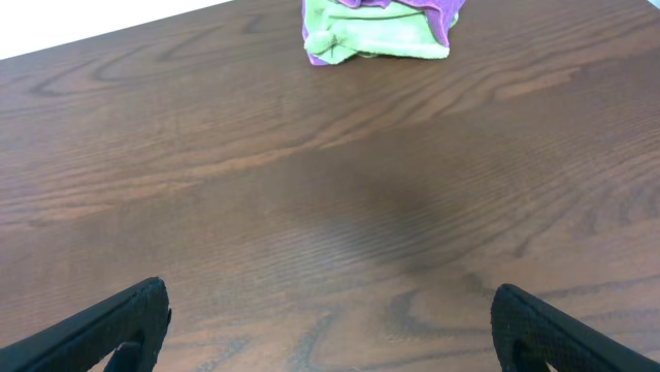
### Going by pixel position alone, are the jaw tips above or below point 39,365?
above

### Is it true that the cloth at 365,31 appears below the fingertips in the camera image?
no

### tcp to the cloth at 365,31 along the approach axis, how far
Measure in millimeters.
381 mm

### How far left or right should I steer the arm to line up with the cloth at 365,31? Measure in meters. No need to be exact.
0.04 m right

